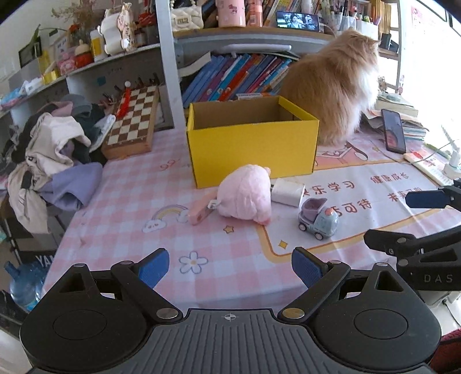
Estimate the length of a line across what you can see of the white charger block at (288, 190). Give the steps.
True size ≈ 4.2 cm
Endpoints: (285, 204), (291, 180)
Size in pixels = √((291 - 285)² + (204 - 180)²) = 25 px
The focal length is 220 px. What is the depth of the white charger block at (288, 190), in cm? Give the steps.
Depth = focal length × true size / size in pixels = 220 × 4.2 / 25 = 37.0 cm
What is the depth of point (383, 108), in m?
0.539
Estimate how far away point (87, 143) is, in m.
0.453
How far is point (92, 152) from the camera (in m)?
0.491
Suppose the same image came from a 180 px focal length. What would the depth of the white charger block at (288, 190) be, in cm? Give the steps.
Depth = focal length × true size / size in pixels = 180 × 4.2 / 25 = 30.2 cm
